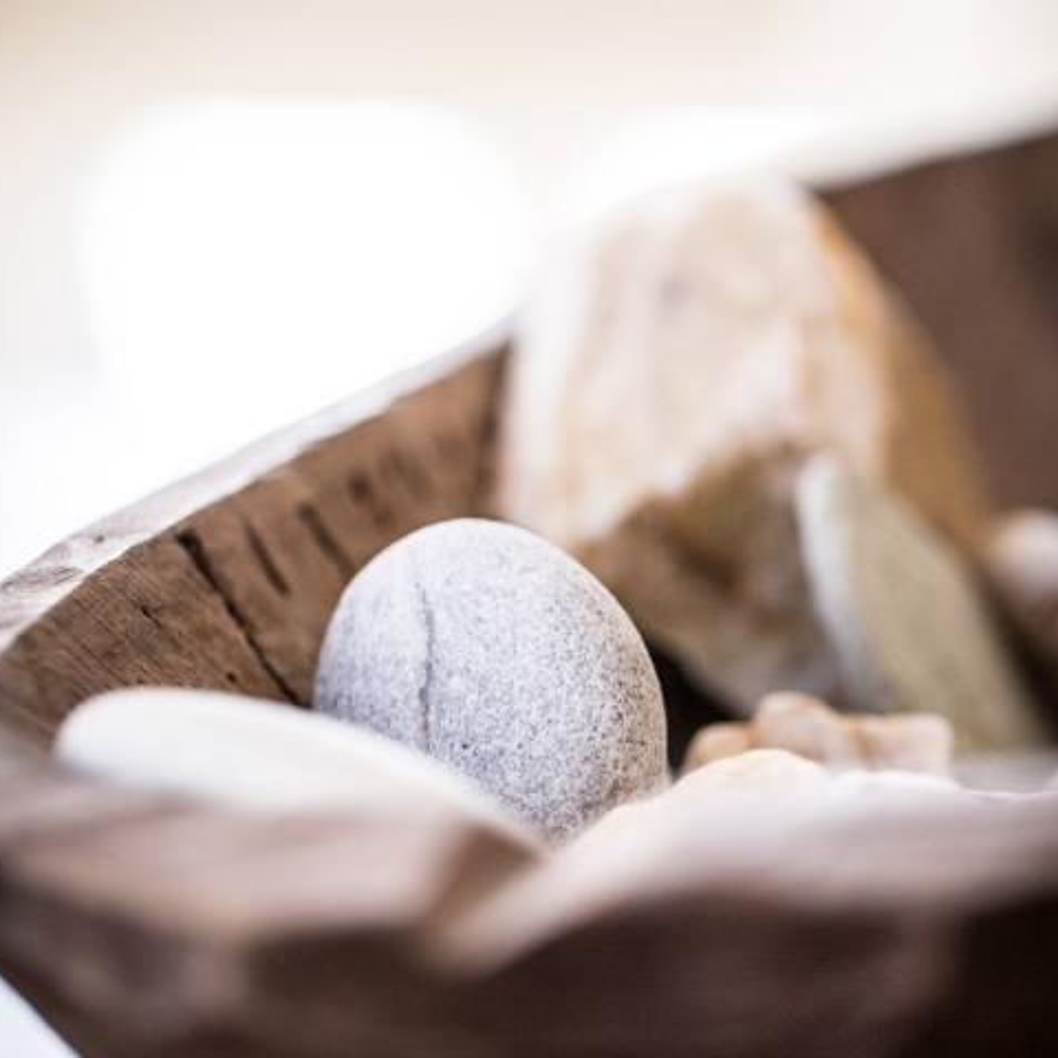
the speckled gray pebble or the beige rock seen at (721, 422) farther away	the beige rock
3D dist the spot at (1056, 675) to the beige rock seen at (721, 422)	95 mm
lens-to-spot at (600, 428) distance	463 mm
